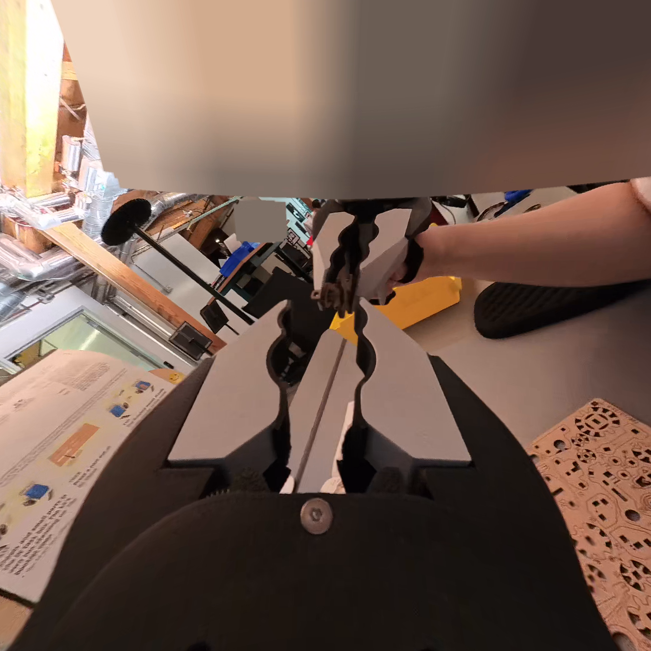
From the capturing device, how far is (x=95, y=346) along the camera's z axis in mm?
3899

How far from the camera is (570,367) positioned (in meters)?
0.302

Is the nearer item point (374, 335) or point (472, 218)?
point (374, 335)

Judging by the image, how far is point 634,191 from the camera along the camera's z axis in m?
0.254

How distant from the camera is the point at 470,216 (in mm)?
799

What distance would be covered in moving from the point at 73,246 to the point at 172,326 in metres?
1.135

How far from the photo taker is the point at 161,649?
0.037 meters

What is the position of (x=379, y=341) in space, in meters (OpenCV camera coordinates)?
(0.020, 0.006, 0.100)

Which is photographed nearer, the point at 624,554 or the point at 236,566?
the point at 236,566

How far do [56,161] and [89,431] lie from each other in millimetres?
3648

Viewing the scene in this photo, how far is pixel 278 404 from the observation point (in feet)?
0.250

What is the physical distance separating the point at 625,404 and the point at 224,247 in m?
2.657

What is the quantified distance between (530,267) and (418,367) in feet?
0.927

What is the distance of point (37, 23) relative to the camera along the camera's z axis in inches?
63.41

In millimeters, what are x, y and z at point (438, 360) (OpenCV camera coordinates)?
(38, 12, 92)

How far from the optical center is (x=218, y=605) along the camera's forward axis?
1.59 inches

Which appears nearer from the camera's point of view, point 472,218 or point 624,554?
point 624,554

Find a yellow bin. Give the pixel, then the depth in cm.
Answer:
(419, 299), 54.4 cm
